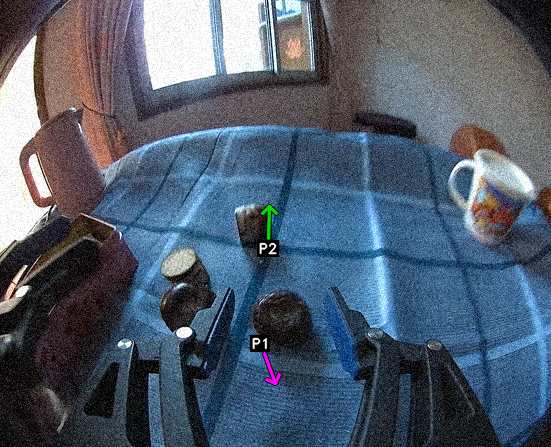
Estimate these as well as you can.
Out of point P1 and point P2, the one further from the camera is point P2.
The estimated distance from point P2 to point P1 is 0.185 m.
